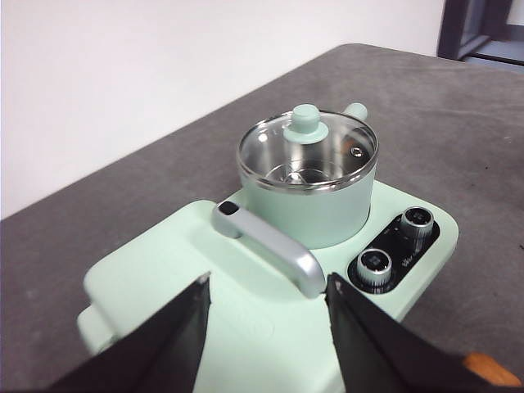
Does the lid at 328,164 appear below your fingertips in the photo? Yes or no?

No

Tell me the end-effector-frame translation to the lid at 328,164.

2.9 in right, then 2.0 in down, then 13.1 in forward

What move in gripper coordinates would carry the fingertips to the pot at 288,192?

0.8 in right, then 2.1 in down, then 9.5 in forward

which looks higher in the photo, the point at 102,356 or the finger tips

The finger tips

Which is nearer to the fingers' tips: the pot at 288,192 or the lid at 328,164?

The pot

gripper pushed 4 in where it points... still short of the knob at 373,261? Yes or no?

Yes

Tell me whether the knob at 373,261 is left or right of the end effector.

Right

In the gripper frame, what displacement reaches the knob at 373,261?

4.1 in right, then 4.7 in down, then 8.7 in forward

